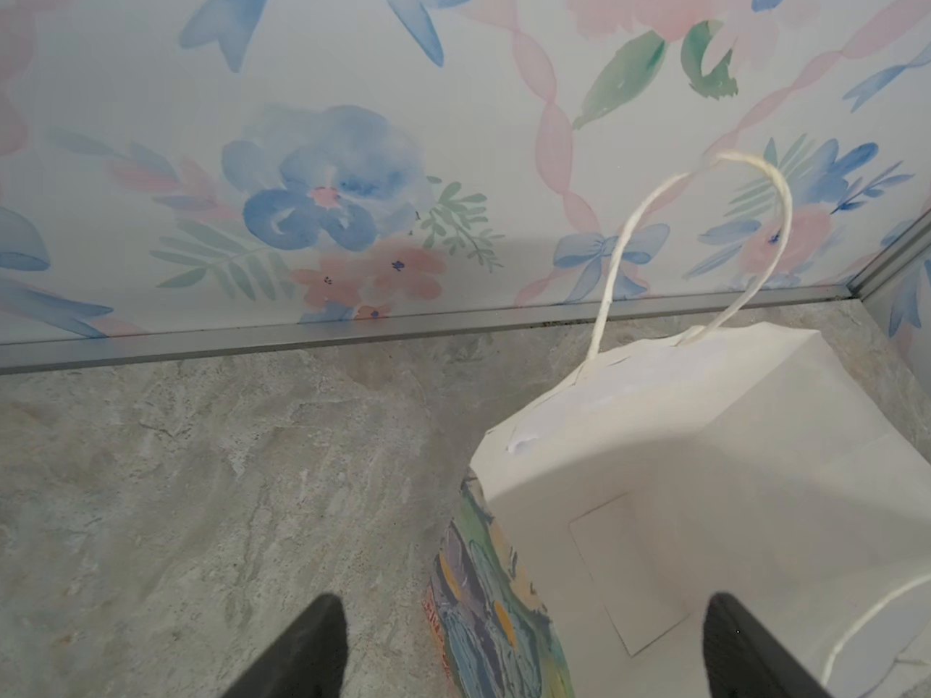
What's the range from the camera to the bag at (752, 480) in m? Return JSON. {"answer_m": 0.329}
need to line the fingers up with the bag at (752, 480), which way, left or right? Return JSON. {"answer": "right"}
